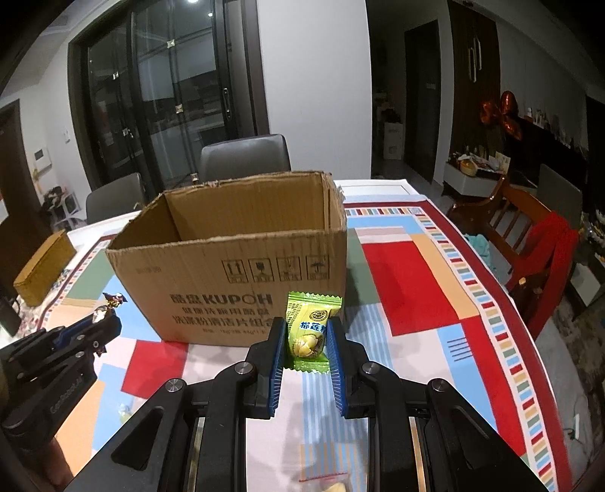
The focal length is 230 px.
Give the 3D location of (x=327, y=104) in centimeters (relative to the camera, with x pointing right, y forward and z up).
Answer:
(11.9, 107.8, 86.0)

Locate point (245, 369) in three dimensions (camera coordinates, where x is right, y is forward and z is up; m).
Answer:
(-0.020, 0.072, -0.037)

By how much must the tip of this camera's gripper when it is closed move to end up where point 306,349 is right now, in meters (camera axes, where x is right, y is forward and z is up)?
(-0.001, -0.022, -0.007)

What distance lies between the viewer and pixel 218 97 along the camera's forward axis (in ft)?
3.593

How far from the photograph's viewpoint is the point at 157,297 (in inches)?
7.84

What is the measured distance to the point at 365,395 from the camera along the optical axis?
0.212 ft

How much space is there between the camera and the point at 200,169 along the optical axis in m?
0.841

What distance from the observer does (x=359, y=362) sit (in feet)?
0.258

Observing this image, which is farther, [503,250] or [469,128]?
[469,128]

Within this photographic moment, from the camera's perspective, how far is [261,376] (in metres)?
0.072

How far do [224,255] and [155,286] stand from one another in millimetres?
91

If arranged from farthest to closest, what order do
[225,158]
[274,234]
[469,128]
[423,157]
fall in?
[423,157], [469,128], [225,158], [274,234]

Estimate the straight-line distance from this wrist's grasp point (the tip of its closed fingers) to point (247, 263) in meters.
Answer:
0.070

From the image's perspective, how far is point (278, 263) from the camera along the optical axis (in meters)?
0.171

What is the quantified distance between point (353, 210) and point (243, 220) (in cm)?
27.1

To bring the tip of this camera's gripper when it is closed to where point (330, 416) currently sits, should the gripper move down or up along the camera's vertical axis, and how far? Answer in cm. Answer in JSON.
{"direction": "down", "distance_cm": 11.5}

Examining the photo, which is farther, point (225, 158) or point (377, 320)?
point (225, 158)

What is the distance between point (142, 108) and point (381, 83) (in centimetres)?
331.1

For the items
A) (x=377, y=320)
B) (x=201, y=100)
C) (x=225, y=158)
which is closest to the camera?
(x=377, y=320)

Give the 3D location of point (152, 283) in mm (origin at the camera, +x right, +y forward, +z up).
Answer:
(-146, 186, -21)

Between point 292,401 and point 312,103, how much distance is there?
1326 mm

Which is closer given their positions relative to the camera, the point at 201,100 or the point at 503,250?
the point at 503,250

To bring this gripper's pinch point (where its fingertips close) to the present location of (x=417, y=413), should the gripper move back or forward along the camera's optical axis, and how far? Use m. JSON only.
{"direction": "back", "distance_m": 0.071}

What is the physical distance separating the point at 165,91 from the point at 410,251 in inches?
65.38

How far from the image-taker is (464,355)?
0.216 meters

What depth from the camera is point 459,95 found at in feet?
4.812

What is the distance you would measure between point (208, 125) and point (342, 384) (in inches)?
62.65
